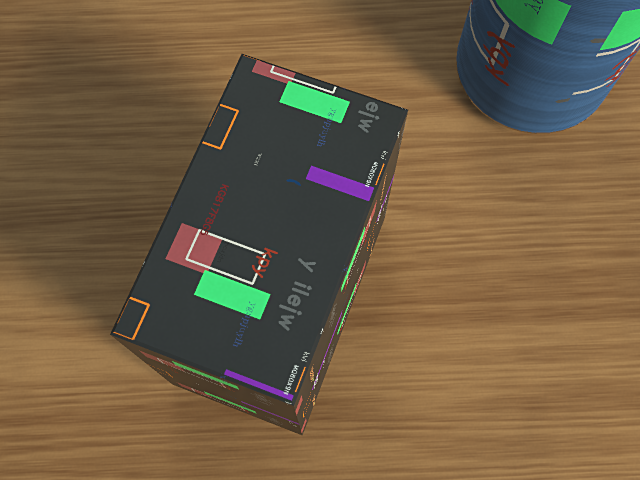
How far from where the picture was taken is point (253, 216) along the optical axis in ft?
0.597

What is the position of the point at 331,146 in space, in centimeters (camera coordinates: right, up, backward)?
(0.3, 2.2, -18.7)

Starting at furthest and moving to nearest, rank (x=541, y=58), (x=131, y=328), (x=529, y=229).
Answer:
1. (x=529, y=229)
2. (x=541, y=58)
3. (x=131, y=328)

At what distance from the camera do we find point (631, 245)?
10.30 inches

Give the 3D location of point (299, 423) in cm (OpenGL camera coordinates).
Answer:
(-0.5, -4.7, -20.8)

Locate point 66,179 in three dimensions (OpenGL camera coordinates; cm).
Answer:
(-8.5, 2.0, -26.9)

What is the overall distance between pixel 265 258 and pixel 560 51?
0.106 m

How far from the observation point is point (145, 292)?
0.177m

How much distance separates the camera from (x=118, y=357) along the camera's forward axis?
9.87 inches

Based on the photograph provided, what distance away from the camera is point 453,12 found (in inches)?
11.38

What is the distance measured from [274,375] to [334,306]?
0.022 metres

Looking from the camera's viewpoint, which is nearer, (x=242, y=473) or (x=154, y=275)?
(x=154, y=275)

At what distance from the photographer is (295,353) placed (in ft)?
0.565

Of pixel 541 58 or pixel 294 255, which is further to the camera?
pixel 541 58

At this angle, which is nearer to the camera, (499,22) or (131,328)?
(131,328)

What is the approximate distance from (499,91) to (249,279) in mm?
119

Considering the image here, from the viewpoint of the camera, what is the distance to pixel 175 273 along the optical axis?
178 millimetres

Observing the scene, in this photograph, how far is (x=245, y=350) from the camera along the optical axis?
0.172 meters

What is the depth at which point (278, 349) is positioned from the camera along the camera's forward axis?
17.3 cm

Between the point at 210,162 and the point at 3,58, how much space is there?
138 millimetres

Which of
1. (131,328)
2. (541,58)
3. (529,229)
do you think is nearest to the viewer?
(131,328)

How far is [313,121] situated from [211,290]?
47 mm

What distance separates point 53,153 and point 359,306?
11.5 cm
